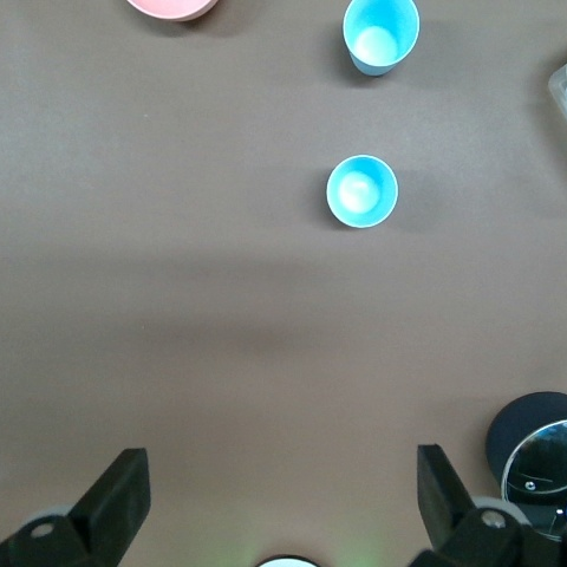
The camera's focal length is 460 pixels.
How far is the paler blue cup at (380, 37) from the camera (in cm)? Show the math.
Physical span ≈ 8.0 cm
Opposite edges: (344, 37), (416, 37)
Span in the image = 416 − 344 = 72 px
Depth = focal length × physical span / span in the image = 460 × 8.0 / 72 = 51.1 cm
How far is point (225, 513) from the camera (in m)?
0.668
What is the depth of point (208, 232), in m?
0.594
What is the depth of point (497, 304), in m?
0.588
